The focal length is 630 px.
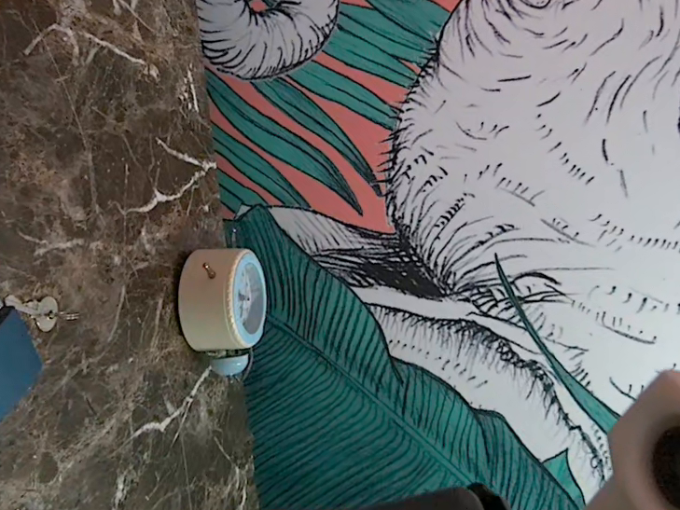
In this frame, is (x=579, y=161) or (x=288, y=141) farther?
(x=288, y=141)

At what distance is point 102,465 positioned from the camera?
17.12 inches

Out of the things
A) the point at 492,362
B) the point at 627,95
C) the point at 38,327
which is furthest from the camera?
the point at 492,362

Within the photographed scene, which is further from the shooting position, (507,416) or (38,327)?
(507,416)

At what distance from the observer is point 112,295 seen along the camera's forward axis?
18.01 inches

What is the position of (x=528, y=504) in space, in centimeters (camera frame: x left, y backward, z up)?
(-19.8, -69.5, -24.3)

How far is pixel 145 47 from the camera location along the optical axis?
20.49 inches

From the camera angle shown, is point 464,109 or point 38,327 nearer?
point 38,327

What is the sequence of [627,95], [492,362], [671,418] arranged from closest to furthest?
[671,418] < [627,95] < [492,362]

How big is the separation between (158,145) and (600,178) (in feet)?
1.41

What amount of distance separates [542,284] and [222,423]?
0.35 metres

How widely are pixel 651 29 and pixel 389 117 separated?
270mm

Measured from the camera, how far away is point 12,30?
0.37 metres

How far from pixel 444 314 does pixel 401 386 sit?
90 millimetres

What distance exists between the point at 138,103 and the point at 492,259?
0.38 meters

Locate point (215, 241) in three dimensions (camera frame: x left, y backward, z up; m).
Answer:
(0.126, -0.627, 0.016)

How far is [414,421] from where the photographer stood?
71.2 cm

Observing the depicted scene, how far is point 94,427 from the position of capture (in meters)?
0.43

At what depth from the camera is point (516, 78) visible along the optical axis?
639mm

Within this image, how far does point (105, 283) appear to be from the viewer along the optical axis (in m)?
0.45

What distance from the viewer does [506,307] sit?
67.2cm

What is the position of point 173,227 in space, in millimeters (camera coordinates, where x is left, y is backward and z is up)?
(147, -550, 24)
